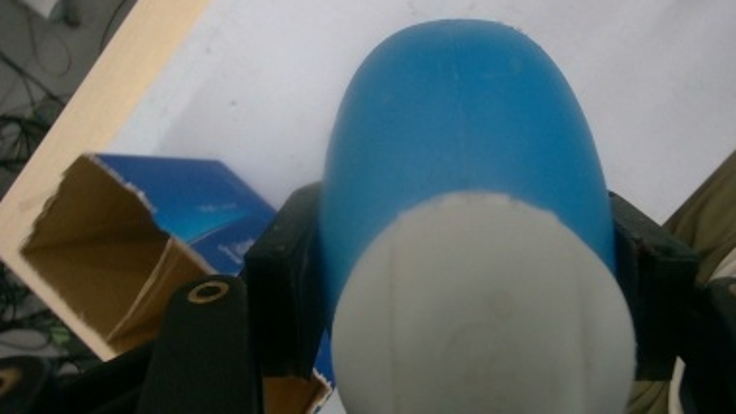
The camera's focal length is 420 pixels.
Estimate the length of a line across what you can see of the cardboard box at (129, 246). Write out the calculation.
True span ≈ 17.2 cm
Endpoints: (72, 310), (207, 161)
Span in pixels = sqrt((207 - 72)^2 + (310 - 161)^2) = 201 px
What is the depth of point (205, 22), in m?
0.46
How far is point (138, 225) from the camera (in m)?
0.42
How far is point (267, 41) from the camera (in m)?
0.45
